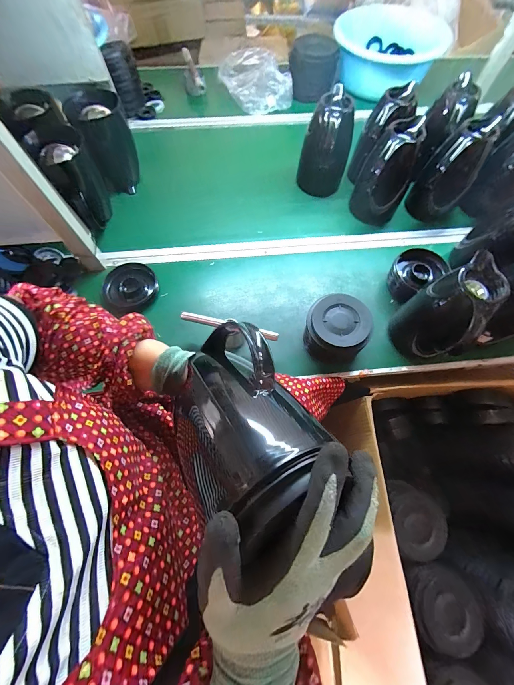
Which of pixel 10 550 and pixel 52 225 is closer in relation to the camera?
pixel 10 550

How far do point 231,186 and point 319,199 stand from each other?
27.2cm

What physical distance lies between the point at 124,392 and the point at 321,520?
274 mm

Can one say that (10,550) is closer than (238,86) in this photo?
Yes

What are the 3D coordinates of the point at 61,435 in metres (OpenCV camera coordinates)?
(-0.166, 0.079, 0.228)

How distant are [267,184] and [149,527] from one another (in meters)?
0.851

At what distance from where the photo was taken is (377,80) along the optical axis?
3.060 feet

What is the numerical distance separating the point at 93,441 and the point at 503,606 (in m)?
0.735

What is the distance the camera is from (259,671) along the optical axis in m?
0.176

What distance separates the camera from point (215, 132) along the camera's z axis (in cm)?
93.2

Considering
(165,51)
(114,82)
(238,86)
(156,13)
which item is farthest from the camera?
(165,51)

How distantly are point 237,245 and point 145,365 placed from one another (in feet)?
1.523

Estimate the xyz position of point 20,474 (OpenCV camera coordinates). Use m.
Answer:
(-0.176, 0.098, 0.199)

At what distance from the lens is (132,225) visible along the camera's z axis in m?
0.820

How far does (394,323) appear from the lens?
1.973 feet

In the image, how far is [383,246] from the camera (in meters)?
0.709

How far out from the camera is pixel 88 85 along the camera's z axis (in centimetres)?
75.7

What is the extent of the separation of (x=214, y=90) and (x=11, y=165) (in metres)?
0.862

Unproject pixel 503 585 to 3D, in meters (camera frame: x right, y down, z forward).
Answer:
(0.459, 0.452, 0.499)

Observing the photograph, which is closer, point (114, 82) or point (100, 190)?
point (100, 190)

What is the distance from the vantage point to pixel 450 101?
2.218ft

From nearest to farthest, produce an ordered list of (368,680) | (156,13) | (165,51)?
1. (368,680)
2. (156,13)
3. (165,51)

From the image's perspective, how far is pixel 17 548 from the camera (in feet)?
0.598
